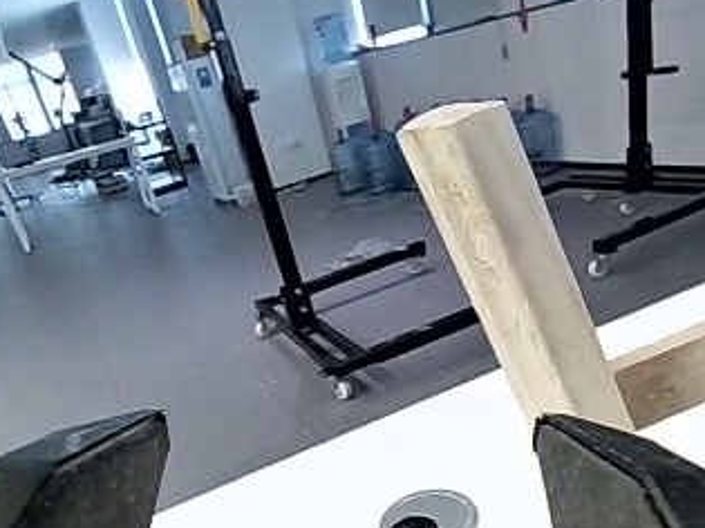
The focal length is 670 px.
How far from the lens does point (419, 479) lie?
1.347 ft

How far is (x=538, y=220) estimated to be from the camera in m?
0.19

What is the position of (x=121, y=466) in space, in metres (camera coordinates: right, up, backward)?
(-0.029, -0.025, -0.082)

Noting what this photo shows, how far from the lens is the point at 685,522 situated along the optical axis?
6.1 centimetres

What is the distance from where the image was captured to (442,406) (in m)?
0.49

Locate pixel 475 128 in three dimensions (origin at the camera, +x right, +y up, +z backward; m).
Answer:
(0.032, 0.034, -0.182)

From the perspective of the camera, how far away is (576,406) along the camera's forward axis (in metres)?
0.19

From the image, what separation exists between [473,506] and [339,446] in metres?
0.13

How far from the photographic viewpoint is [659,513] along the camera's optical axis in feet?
0.21

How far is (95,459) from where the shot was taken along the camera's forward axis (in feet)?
0.25

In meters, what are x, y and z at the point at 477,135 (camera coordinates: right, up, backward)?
(0.033, 0.033, -0.182)

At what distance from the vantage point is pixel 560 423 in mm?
89

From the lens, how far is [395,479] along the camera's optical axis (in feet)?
1.37
